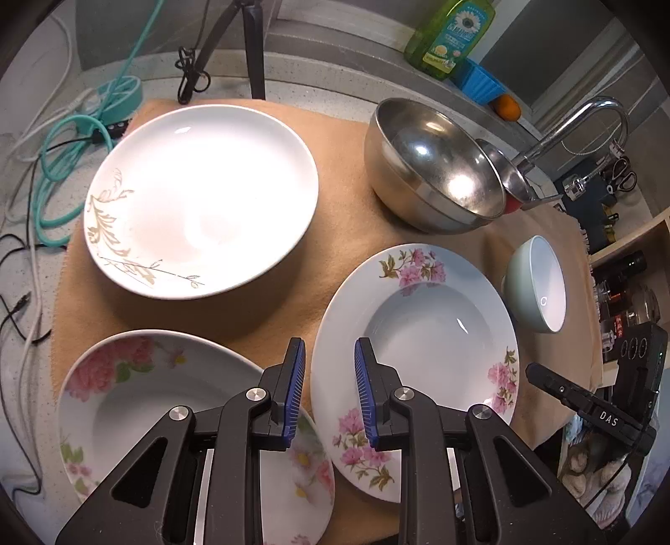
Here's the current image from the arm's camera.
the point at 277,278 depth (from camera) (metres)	0.170
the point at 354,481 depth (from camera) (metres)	0.117
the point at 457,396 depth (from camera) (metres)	0.177
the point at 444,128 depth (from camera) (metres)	0.216
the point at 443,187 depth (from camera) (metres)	0.227
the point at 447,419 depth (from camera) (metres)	0.067
